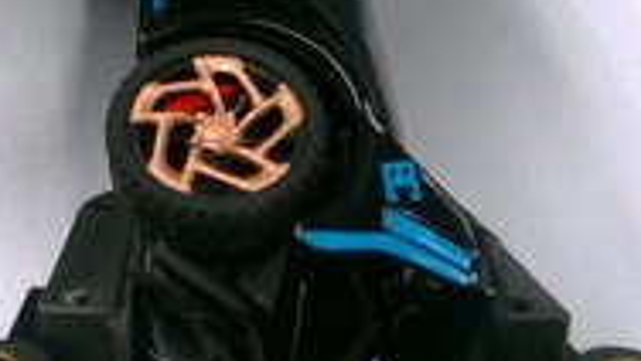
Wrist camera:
What's the z-distance of the toy car at pixel x=274, y=206 from the camera?
=> 7.3 centimetres
How far back from the lens is the point at x=291, y=97?
=> 7.9 centimetres
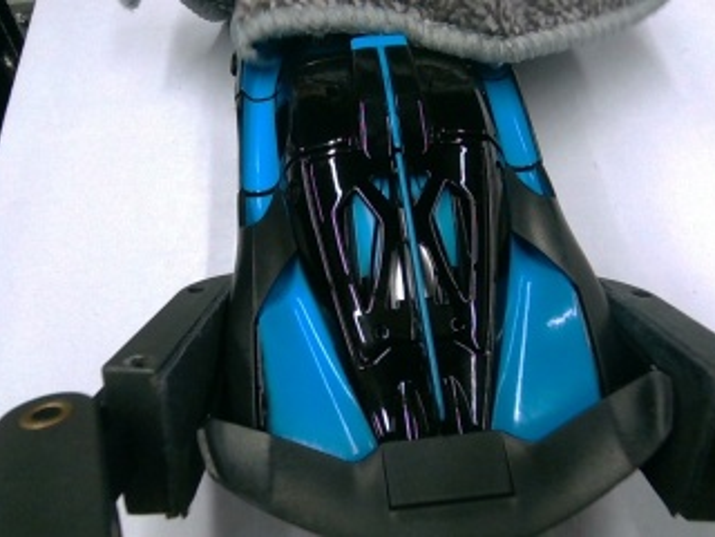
What's the z-distance of the point at x=682, y=265 from the camera?
=> 11.3 centimetres
How far back from the lens is the car at pixel x=403, y=258?
=> 7.4 centimetres
